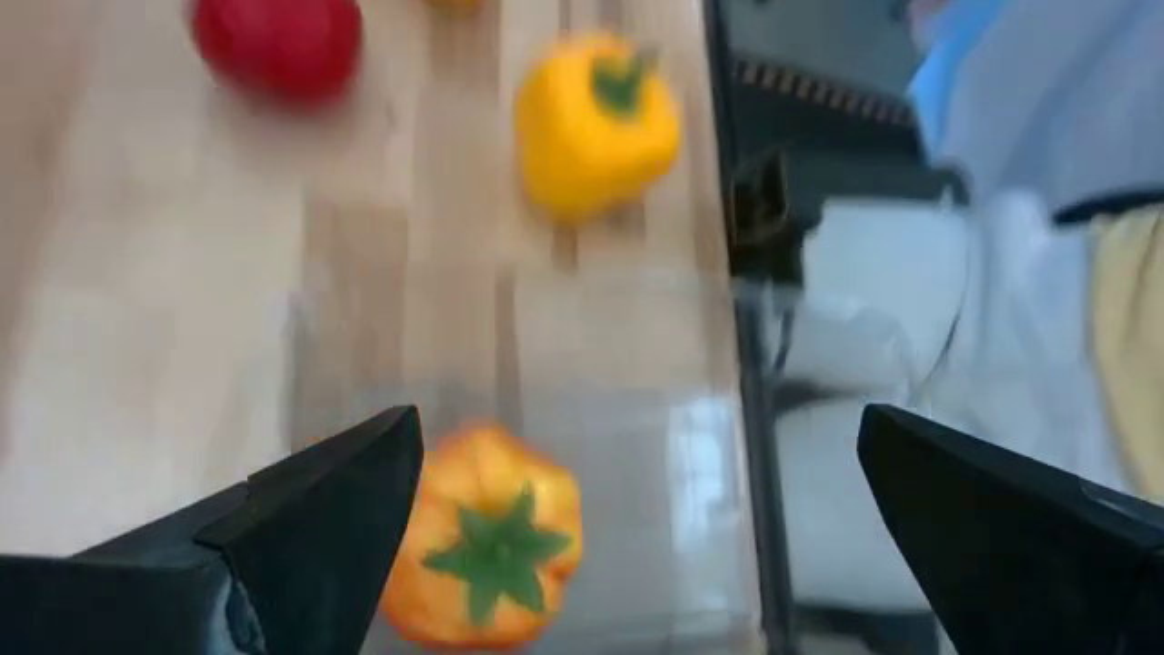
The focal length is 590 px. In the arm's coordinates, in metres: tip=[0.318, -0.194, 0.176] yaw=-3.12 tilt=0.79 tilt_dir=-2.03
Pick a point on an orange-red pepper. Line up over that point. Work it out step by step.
Orange-red pepper: pixel (482, 554)
Going straight down, the gripper lands at: (481, 486)
Offset right in the image ≈ 0.002 m
Offset up in the image ≈ -0.022 m
Image right, in the arm's axes = (cos(yaw), sin(yaw)) = (cos(-3.12), sin(-3.12)) = (-1.000, -0.022)
Image up, in the arm's axes = (-sin(yaw), cos(yaw)) = (0.022, -1.000)
Move = offset right * image right + offset up * image up = 0.002 * (-1.000, -0.022) + (-0.022) * (0.022, -1.000) = (-0.002, 0.022) m
Goal = tip + move = (0.318, -0.194) + (-0.002, 0.022) = (0.316, -0.172) m
Length of the move = sqrt((-0.002)^2 + 0.022^2) = 0.022 m
Lined up before moving (within 0.02 m)? 0.022 >= 0.02, so no
